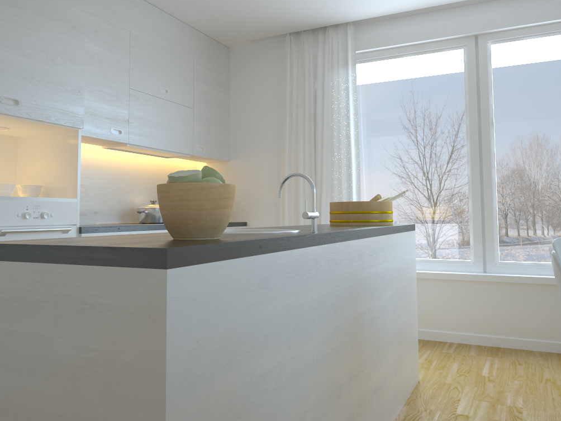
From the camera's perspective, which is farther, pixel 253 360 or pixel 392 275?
pixel 392 275

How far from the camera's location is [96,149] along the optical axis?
387cm

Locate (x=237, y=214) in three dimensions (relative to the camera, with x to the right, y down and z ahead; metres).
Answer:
(-0.42, 0.04, 4.86)

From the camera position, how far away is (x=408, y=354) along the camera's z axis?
2820 millimetres

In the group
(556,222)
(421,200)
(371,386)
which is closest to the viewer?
(371,386)

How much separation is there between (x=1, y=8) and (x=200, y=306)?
234 centimetres

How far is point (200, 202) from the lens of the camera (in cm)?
121

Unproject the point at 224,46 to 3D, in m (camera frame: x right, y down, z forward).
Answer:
(-0.55, -1.63, 4.84)

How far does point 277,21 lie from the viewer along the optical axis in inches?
167

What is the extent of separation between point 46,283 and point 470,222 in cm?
355

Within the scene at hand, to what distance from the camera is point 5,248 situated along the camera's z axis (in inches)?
45.0

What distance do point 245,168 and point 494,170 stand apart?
2.24m

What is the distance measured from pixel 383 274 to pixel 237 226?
8.07 ft

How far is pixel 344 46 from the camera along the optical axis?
4351 mm

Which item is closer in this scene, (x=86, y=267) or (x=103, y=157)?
(x=86, y=267)

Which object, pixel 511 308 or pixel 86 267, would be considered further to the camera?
pixel 511 308

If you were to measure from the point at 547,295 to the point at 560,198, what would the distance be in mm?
728

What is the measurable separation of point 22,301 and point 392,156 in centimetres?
359

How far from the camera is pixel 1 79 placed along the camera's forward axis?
2.53 meters

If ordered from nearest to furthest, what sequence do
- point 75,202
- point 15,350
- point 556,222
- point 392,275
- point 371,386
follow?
point 15,350 → point 371,386 → point 392,275 → point 75,202 → point 556,222

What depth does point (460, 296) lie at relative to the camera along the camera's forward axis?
395cm

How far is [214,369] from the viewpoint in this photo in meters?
1.08

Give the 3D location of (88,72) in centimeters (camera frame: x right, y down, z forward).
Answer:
(-130, -93, 330)
